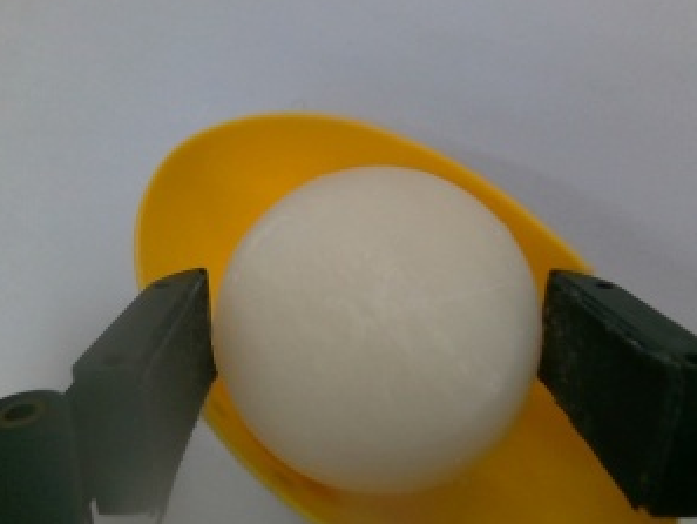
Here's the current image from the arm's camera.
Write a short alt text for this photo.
A white ball sits between two dark gripper fingers, with a curved yellow object beneath it.

Okay, how far behind the white ball at (379, 325) does pixel (566, 66) sit? Tell me briefly.
0.110 metres farther.

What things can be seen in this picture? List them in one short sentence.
A white ball, a curved yellow dish-like object, two dark gripper fingers and a pale surface are in view.

What depth would a depth sensor at the camera report for the yellow bowl at (186, 189)? Tell me briefly.
Looks like 0.131 metres.

How far from pixel (111, 219) is pixel (149, 226)? Tell me briefly.
Roughly 0.085 metres.

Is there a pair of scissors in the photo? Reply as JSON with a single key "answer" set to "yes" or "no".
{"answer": "no"}

How much is the distance from the yellow bowl at (186, 189) to the white ball at (379, 325)? Answer in a sentence.
That's roughly 0.079 metres.

